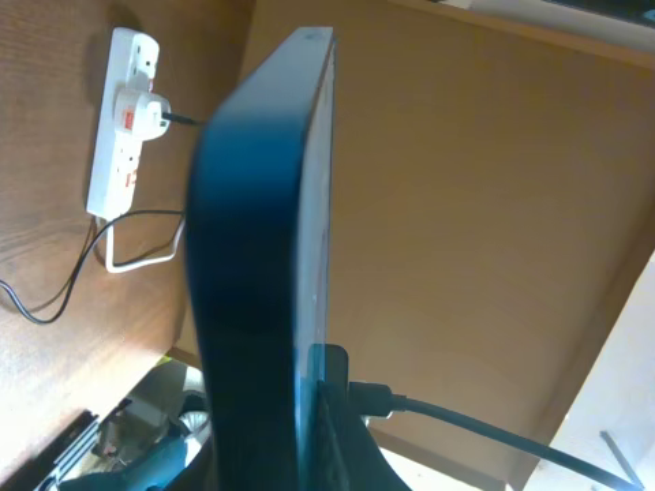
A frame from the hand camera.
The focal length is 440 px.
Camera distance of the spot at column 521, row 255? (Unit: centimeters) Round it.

82 centimeters from the camera.

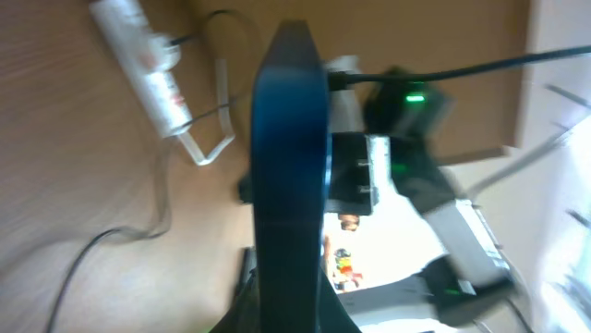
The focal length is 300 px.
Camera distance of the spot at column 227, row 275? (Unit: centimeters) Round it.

60 centimeters from the camera.

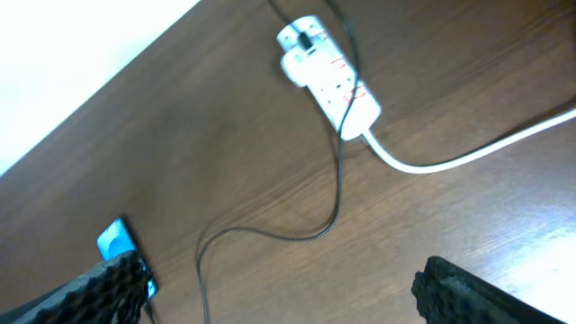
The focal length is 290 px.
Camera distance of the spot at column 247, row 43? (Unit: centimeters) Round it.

53 centimeters from the camera.

